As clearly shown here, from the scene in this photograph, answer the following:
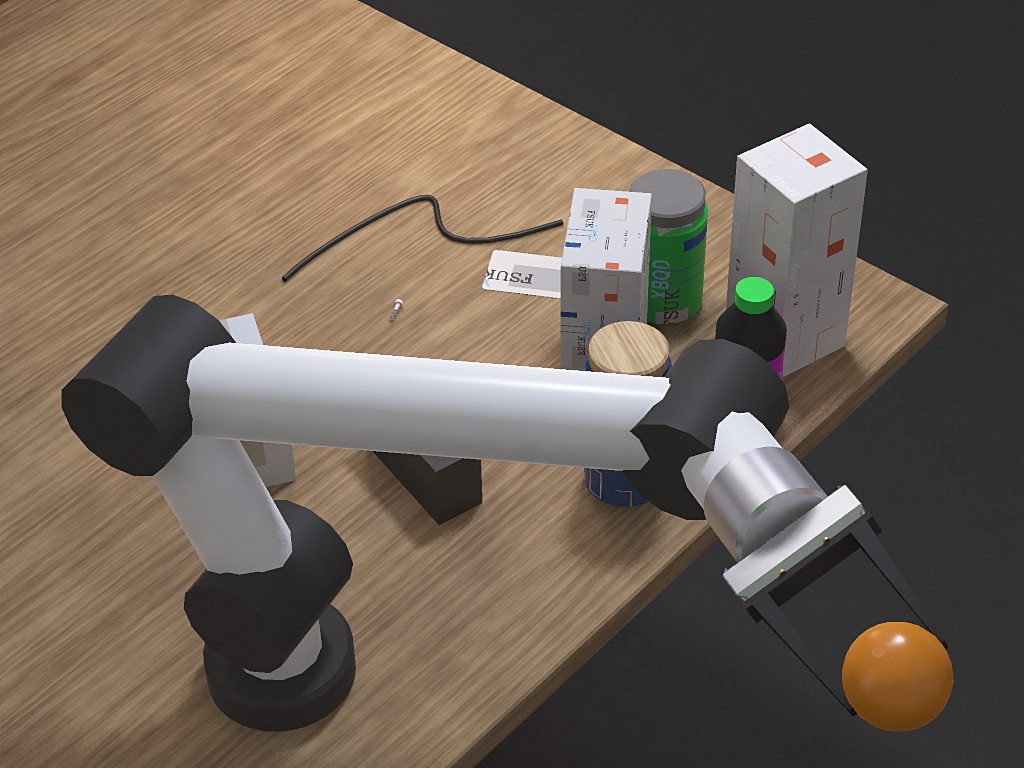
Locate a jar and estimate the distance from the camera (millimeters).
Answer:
(675, 244), 1806 millimeters

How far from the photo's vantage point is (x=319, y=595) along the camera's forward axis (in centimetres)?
151.9

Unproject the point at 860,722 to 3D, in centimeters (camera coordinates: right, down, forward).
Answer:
(39.4, 38.3, 241.6)

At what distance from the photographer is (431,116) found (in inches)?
82.55

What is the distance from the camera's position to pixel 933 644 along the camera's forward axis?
1.233 metres

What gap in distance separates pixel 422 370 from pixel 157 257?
0.598m

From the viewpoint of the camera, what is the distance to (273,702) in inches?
60.91

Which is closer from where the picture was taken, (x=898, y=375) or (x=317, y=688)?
(x=317, y=688)

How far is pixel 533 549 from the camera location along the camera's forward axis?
1.694 meters

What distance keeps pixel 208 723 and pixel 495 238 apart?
0.579 metres

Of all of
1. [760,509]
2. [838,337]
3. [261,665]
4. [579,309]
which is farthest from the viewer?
[838,337]

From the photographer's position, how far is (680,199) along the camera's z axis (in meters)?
1.802

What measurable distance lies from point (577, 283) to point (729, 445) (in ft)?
1.166

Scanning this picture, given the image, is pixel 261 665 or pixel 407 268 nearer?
pixel 261 665

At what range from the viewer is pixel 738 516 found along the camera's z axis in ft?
4.422

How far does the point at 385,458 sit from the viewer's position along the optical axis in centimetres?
175.4

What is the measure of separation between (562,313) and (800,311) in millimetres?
205

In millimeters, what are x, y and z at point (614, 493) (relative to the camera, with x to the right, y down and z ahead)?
(82, 88, 1707)
